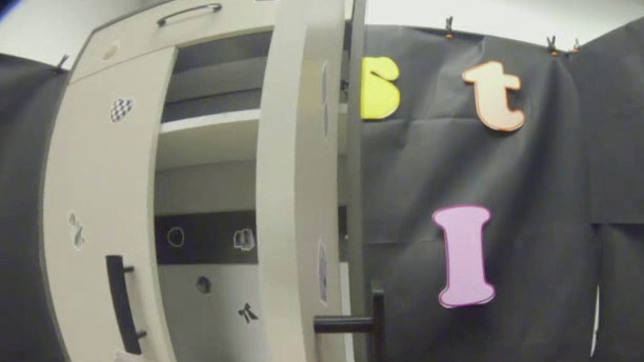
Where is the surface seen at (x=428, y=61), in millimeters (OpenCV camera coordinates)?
(313, -459, 1009)

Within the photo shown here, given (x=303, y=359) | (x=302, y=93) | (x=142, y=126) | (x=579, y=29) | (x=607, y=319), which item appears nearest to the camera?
(x=303, y=359)

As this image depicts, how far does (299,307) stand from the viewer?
122mm

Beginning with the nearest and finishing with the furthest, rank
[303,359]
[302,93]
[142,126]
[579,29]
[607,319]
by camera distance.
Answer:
[303,359]
[302,93]
[142,126]
[607,319]
[579,29]

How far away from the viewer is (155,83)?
44.0 cm

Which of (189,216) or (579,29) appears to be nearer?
(189,216)

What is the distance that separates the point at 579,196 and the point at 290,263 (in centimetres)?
104.5

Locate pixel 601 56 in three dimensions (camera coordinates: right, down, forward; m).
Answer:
(0.843, -0.556, 0.769)

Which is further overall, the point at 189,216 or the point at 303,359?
the point at 189,216

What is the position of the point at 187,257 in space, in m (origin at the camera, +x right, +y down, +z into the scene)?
(-0.322, 0.179, 0.732)

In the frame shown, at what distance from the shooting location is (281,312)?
0.122m

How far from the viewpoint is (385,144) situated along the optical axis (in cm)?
93.4

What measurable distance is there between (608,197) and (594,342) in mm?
553

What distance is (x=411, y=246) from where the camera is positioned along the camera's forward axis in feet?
2.879

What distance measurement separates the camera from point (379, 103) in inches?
37.63

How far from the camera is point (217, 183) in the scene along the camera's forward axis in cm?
73.2

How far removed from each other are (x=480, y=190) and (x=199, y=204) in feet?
2.426

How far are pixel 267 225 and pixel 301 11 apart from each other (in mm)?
111

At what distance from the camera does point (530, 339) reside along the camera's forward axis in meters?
0.760

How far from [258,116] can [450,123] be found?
0.687 meters

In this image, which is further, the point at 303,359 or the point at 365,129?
the point at 365,129

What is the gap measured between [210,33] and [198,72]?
5.84 inches

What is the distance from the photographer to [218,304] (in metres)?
0.708
